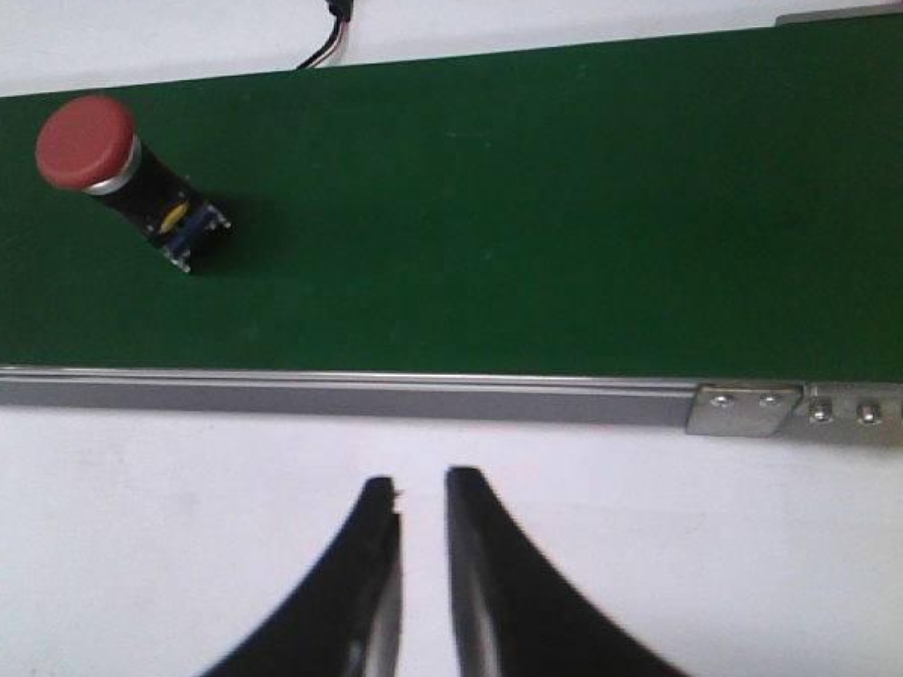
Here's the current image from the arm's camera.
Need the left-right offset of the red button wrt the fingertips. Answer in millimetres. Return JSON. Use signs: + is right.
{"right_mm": -116}
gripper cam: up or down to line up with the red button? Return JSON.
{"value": "up"}
